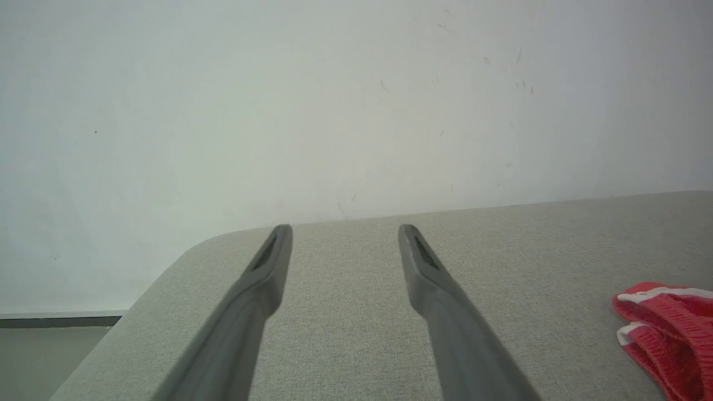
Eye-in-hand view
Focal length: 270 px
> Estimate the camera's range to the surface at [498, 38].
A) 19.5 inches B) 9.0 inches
A
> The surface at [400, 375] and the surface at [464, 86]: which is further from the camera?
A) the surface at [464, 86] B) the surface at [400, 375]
A
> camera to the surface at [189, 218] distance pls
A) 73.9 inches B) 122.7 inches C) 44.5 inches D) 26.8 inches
D
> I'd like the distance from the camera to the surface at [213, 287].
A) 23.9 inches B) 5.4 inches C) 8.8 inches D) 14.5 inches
D
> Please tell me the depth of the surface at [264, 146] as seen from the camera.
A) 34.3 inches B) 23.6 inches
B
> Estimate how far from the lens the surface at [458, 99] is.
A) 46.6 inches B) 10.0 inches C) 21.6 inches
C
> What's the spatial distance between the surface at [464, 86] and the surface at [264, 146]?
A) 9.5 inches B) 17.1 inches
B
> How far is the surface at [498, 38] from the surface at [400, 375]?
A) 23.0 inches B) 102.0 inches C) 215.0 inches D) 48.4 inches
A
